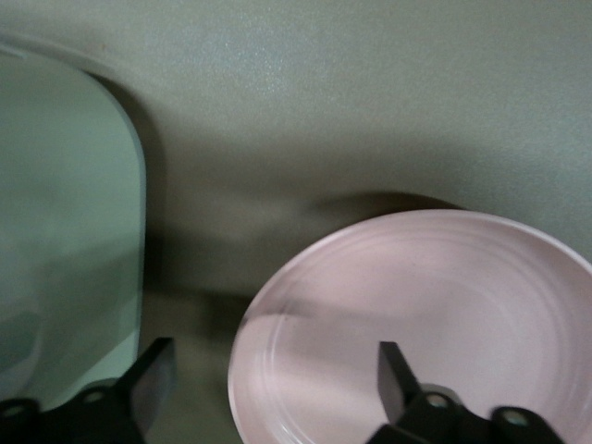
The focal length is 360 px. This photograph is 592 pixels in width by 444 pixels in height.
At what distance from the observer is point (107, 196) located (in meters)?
0.173

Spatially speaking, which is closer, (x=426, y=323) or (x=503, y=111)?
(x=503, y=111)

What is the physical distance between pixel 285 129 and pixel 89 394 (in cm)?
12.9

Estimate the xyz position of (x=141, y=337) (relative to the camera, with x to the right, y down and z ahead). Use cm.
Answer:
(-9.3, 6.6, 21.0)

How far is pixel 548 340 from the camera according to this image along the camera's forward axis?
184 millimetres

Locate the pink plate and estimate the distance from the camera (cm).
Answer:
(425, 315), 18.9 cm

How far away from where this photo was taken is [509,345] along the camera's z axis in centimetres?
18.8

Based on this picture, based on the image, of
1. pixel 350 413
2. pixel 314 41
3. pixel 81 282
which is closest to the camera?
pixel 314 41

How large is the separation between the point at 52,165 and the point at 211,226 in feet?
0.255

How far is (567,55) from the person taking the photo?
0.503 ft

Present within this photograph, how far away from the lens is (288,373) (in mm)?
201

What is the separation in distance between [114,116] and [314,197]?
101 mm

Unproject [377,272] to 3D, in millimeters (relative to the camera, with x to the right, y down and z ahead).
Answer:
(40, 24, 182)

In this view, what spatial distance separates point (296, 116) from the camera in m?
0.169

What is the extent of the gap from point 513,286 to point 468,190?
0.178 ft

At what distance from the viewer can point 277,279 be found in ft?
0.561

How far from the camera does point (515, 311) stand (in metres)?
0.182

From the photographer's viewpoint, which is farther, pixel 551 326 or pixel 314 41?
pixel 551 326
